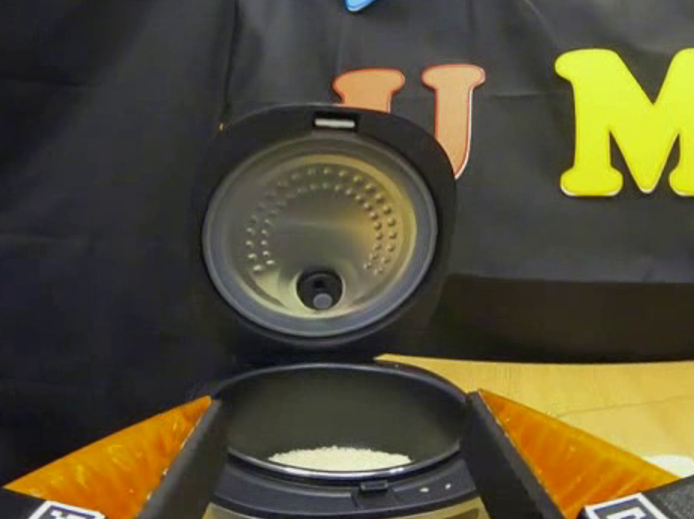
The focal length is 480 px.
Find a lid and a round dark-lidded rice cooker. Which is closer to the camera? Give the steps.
Lid: at (322, 215), depth ≈ 36.8 cm
Round dark-lidded rice cooker: at (342, 516), depth ≈ 17.2 cm
Depths: 17.2 < 36.8
Closer to the camera: round dark-lidded rice cooker
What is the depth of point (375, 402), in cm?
33.1
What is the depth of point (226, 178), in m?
0.328
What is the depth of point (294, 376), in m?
0.339
